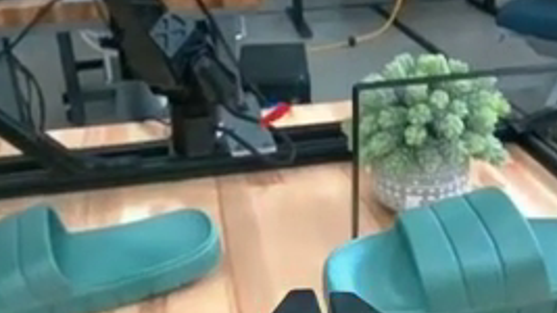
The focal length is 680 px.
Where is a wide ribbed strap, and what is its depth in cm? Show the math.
Location: (470, 236)
Opposite edges: (417, 270), (534, 238)
Size in the image = √((534 − 417)² + (270 − 238)²) = 121 px
Physical size ≈ 7.5 cm
Depth = focal length × physical size ÷ size in the image = 680 × 7.5 ÷ 121 = 42.1 cm
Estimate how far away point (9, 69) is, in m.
1.657
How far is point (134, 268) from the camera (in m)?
0.538
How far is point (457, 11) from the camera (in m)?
4.587
